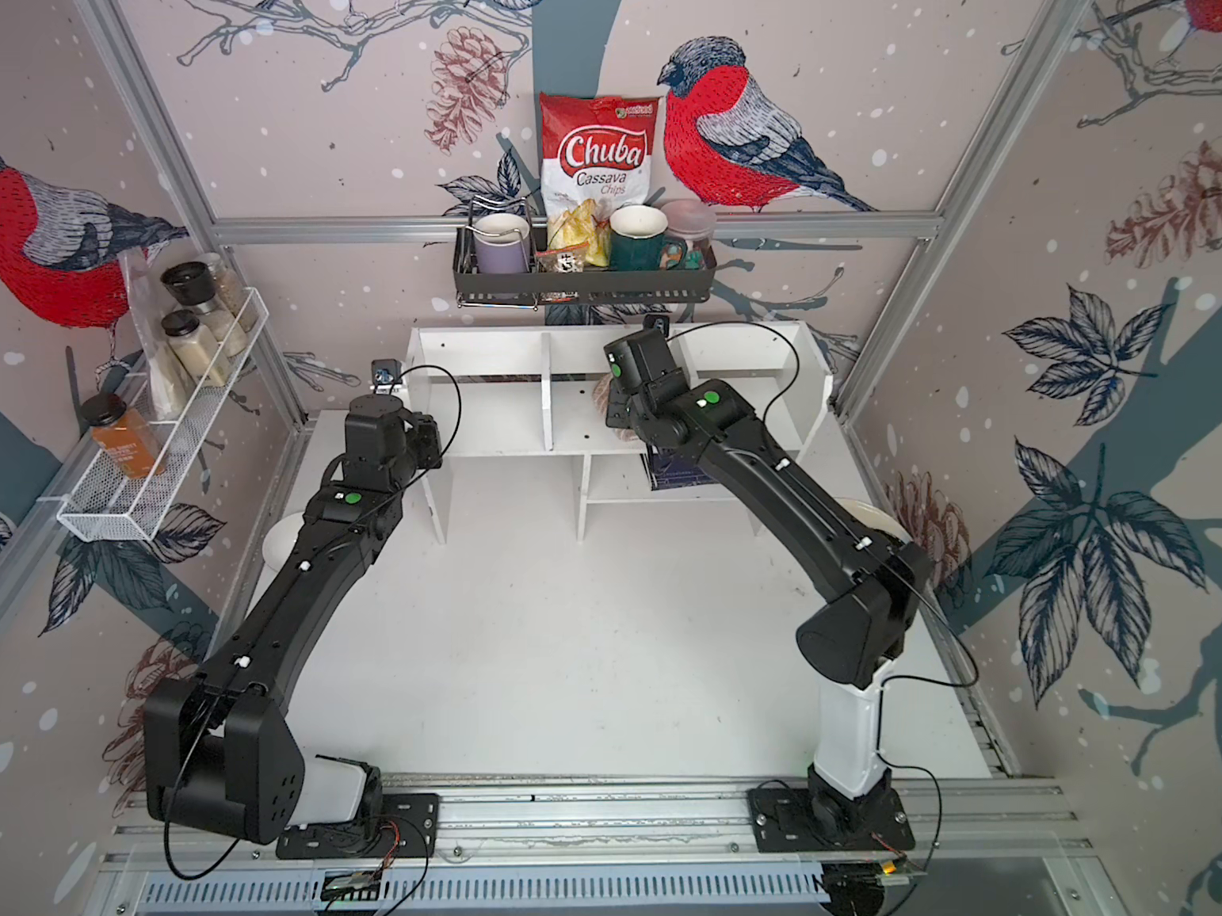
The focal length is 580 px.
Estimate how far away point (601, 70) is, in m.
0.815
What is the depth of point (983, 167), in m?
0.859
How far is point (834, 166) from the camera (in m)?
0.913
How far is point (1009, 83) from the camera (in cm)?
79.6
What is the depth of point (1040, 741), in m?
0.808
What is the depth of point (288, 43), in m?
0.773
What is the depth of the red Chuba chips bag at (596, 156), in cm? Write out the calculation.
Edge pixels: (540, 156), (653, 156)
Real size ≈ 16.8 cm
Size in the image = 653 - 540 = 113 px
Depth = focal length × real size / size in the image = 580 × 16.8 / 113 = 86.2 cm
